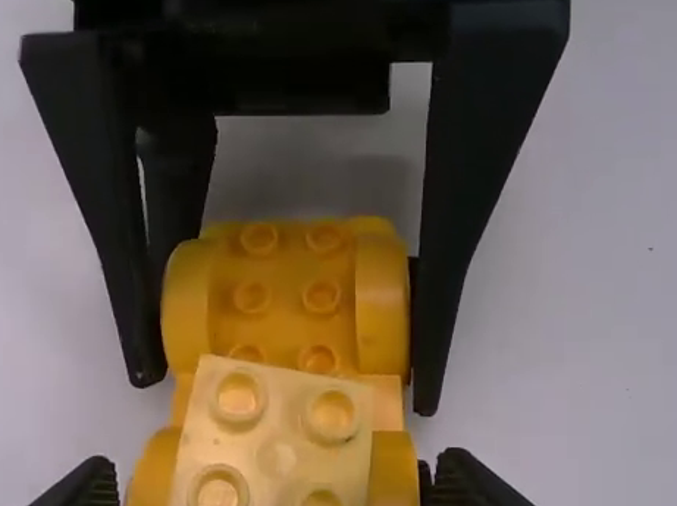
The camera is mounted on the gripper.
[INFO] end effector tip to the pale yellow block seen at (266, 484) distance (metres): 0.005
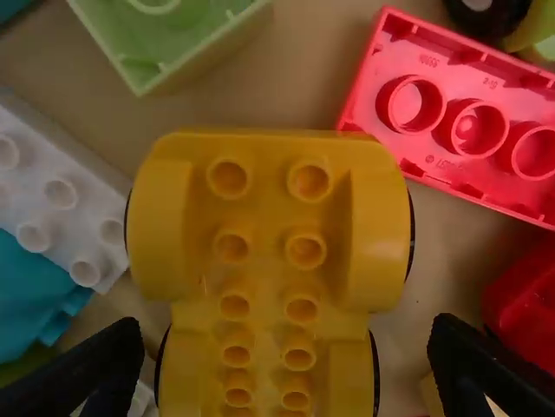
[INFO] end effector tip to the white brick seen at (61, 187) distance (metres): 0.073
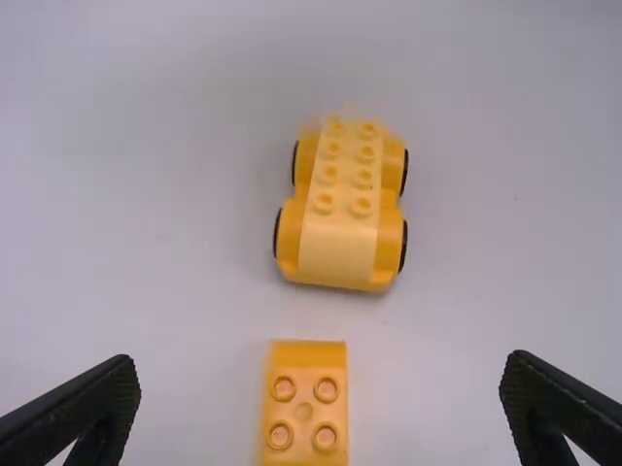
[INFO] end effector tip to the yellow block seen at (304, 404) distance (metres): 0.047
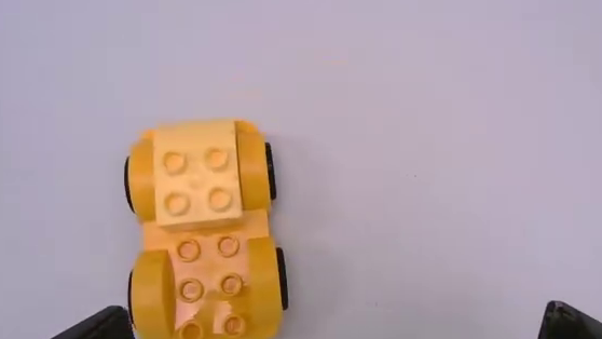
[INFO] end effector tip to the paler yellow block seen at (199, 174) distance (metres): 0.094
